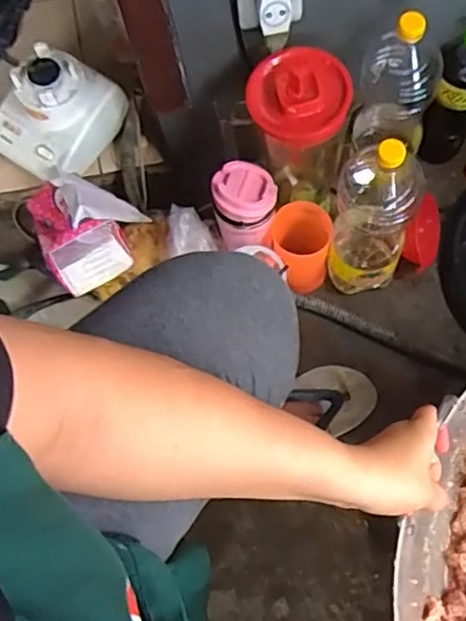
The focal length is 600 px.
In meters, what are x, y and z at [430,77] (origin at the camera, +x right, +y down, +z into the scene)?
(0.254, -0.287, 0.774)

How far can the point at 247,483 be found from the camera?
0.393m

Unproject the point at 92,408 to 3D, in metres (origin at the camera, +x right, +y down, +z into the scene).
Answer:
(-0.075, 0.057, 0.341)

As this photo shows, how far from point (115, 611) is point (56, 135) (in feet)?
2.587

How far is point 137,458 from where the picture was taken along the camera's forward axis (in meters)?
0.354

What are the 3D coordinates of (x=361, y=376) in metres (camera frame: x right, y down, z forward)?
(0.193, 0.102, 0.866)

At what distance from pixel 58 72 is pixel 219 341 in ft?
2.057

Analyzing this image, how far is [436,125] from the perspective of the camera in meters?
0.941

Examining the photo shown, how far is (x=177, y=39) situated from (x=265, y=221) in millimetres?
237

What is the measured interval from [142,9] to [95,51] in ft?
1.131

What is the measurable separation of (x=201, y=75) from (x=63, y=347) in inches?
23.79

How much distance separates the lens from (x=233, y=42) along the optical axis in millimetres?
792

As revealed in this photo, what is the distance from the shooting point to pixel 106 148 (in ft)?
3.195

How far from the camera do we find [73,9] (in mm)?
1092

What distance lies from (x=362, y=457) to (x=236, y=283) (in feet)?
0.514

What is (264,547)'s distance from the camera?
803 mm

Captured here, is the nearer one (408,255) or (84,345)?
(84,345)

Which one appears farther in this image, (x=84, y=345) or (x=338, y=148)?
(x=338, y=148)

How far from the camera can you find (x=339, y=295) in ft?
3.063

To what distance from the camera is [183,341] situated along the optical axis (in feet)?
1.390
